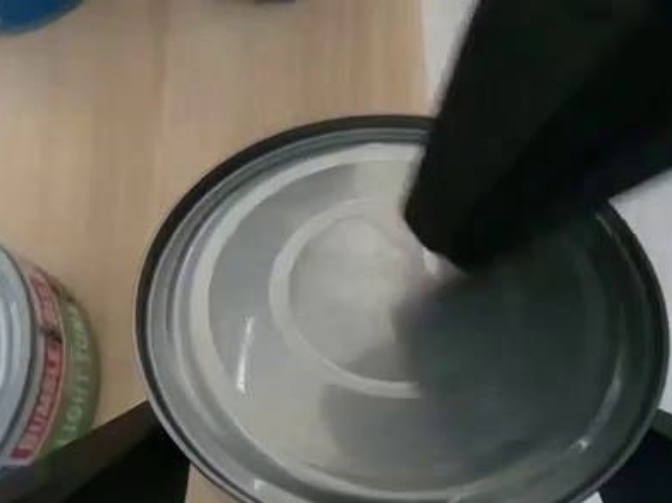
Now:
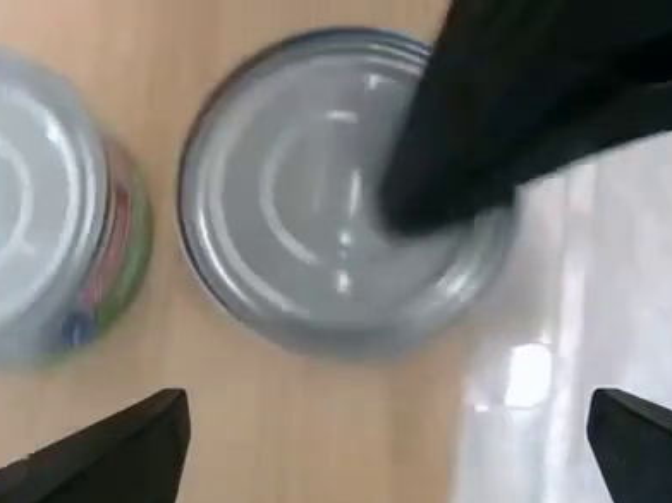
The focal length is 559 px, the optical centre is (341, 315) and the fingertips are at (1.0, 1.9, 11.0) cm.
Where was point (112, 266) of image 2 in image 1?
[47, 415]
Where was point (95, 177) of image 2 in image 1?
[19, 320]
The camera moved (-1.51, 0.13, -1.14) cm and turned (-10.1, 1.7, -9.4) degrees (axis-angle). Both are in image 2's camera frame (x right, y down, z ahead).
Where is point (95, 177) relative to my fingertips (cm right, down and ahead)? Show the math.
Same point in image 1: (19, 320)
Lens distortion: small
With the camera's turn undone = (19, 320) rotated by (10.1, -1.7, 9.4) degrees = (1, 163)
Parallax in x = 1 − 95 = -94 px
Pixels from centre = 1 − 341 = -340 px
Depth = (focal length × move right − pixels from centre × move ahead) / parallax = (559 × (-1.51) − (-340) × (-1.14)) / (-94) = (-844.09 − 387.6) / (-94) = -1231.69 / (-94) = 13.1 cm
Right of the camera = (x − centre x) × depth / focal length = (95 − 341) × 13.1 / 559 = -5.8 cm
Down from the camera = (y − centre y) × depth / focal length = (177 − 315) × 13.1 / 559 = -3.2 cm
Offset = (right, down, depth) − fingertips = (-5.8, -3.2, 13.1) − (1.0, 1.9, 11.0) = (-6.8, -5.1, 2.1) cm
Is that point where the fingertips would close? no
